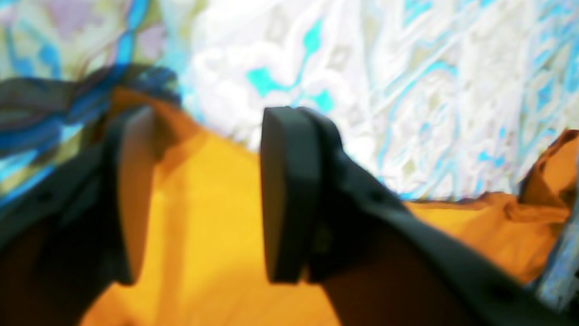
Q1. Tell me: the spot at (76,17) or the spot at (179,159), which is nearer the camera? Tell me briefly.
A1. The spot at (76,17), I think.

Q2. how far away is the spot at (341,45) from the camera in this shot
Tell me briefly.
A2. 20.1cm.

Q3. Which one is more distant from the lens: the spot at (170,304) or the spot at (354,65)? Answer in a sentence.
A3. The more distant is the spot at (354,65).

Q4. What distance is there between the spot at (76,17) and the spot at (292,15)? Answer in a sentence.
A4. I'd say 8.8cm.

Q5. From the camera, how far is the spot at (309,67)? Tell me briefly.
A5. Close to 19.1cm.

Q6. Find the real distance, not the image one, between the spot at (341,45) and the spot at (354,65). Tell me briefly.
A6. About 1.6cm, straight-line.

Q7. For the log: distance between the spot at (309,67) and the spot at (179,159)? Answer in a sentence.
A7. That's roughly 7.5cm.

